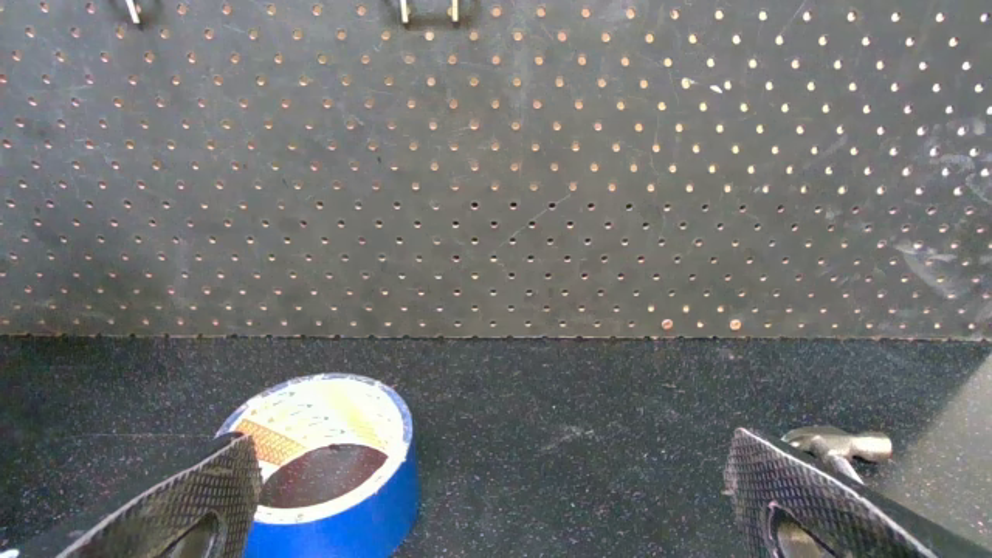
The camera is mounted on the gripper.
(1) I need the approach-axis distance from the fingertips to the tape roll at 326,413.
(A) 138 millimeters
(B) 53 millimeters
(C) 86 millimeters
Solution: A
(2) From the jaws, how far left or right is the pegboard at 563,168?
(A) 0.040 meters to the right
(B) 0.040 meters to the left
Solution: A
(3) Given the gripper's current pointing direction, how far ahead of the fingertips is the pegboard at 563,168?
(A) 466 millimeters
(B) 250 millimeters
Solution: B
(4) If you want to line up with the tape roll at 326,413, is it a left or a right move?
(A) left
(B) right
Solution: A
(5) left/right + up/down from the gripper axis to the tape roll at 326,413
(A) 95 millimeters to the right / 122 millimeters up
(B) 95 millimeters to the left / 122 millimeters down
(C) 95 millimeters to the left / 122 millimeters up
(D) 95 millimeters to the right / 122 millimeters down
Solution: B
